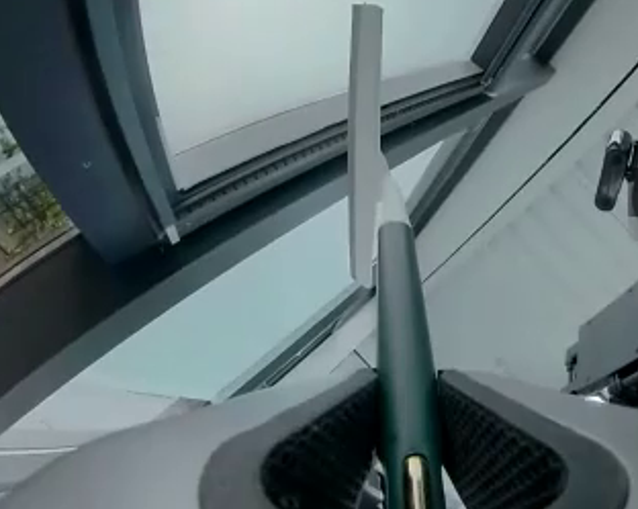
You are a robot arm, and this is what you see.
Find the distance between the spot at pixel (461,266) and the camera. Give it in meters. 2.42 meters
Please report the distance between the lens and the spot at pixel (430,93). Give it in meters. 0.54 meters
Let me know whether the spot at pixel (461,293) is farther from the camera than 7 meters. No
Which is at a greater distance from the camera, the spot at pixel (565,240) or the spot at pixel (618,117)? The spot at pixel (565,240)
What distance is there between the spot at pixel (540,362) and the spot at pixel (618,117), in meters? 2.27 meters
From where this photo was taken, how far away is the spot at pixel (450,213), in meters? 1.97 meters
